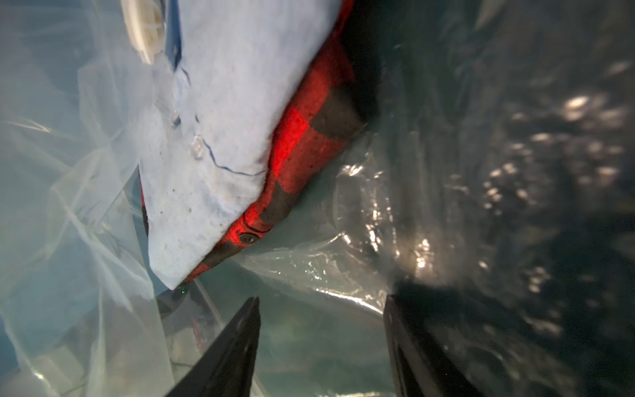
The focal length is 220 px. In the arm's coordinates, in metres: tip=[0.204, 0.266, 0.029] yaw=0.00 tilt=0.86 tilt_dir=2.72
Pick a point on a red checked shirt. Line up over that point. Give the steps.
Red checked shirt: pixel (301, 138)
Going straight down, the gripper lands at: (348, 296)
Offset right in the picture ~ 0.000 m
Offset up in the picture ~ 0.069 m
Picture right, in the arm's axes = (cos(yaw), sin(yaw)) = (cos(0.00), sin(0.00)) = (1.000, 0.000)
Picture up, in the arm's axes = (-sin(yaw), cos(yaw)) = (0.000, 1.000)
Move = offset right * picture right + offset up * picture up = 0.000 * (1.000, 0.000) + 0.069 * (0.000, 1.000) = (0.000, 0.069) m
New position = tip + move = (0.204, 0.266) + (0.000, 0.069) = (0.204, 0.335) m
Length of the move = sqrt(0.000**2 + 0.069**2) = 0.069 m
Lined up to begin with (within 0.02 m)? 0.069 >= 0.02, so no
